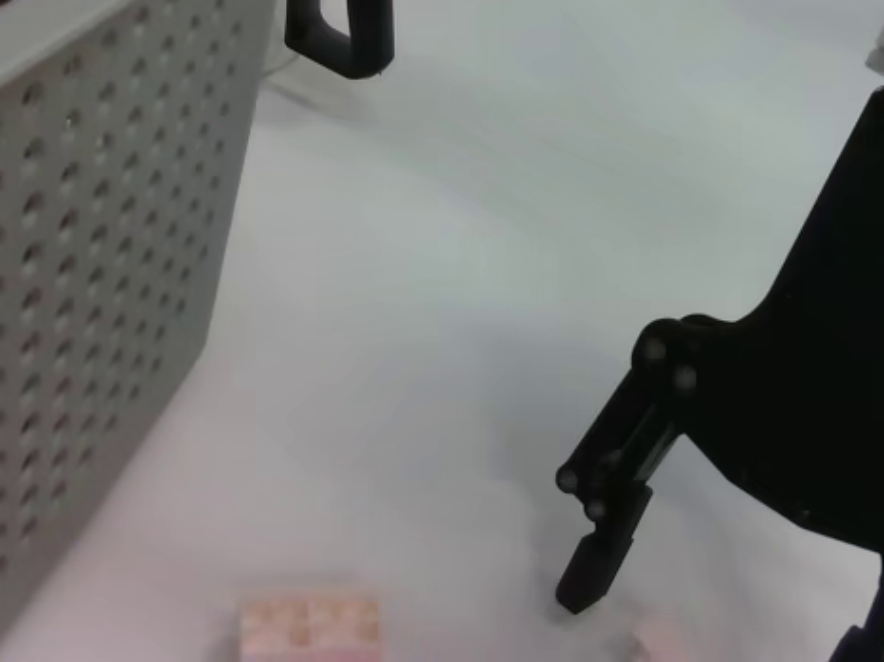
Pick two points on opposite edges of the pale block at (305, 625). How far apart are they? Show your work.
Real size ≈ 3.1 cm
Opposite edges: (238, 625), (380, 625)
Apparent size = 380 − 238 = 142 px
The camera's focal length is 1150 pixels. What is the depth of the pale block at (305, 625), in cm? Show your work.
Distance from the camera = focal length × real size / apparent size = 1150 × 3.1 / 142 = 25.1 cm
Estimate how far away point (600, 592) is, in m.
0.29
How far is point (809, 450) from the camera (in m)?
0.24
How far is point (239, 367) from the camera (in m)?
0.33
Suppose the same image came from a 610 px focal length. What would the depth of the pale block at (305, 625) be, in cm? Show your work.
Distance from the camera = focal length × real size / apparent size = 610 × 3.1 / 142 = 13.3 cm
